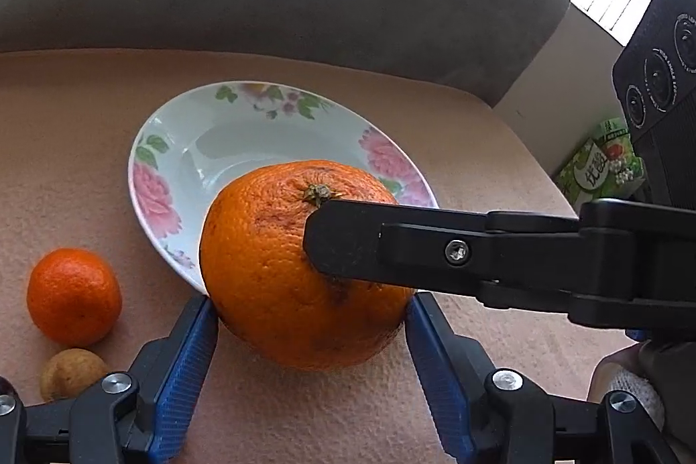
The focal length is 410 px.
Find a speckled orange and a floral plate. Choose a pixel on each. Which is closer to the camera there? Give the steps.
Speckled orange: at (306, 319), depth: about 10.0 cm
Floral plate: at (210, 135), depth: about 24.2 cm
Compare the depths: 10.0 < 24.2
Answer: speckled orange
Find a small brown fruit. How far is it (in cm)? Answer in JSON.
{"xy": [72, 371], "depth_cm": 12.2}
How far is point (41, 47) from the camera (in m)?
0.231
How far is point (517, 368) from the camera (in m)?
0.217
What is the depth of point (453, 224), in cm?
8.7
